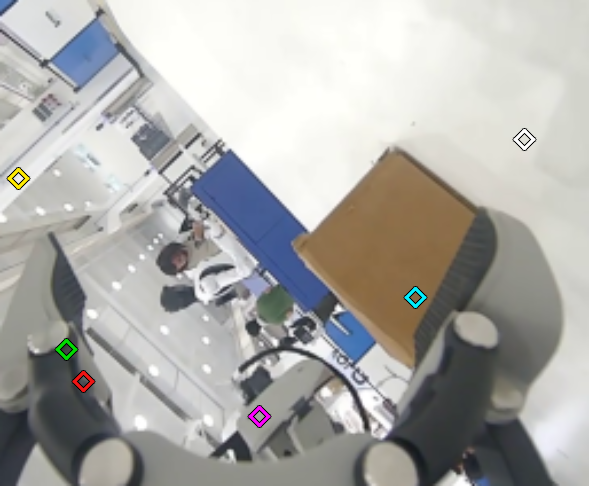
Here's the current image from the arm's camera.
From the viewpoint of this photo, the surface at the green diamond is 78 mm away.
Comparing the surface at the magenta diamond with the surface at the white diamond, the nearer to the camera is the surface at the white diamond.
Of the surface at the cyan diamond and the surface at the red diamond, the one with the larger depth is the surface at the cyan diamond.
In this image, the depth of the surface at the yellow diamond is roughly 4158 mm.
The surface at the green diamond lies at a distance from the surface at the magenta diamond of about 218 mm.
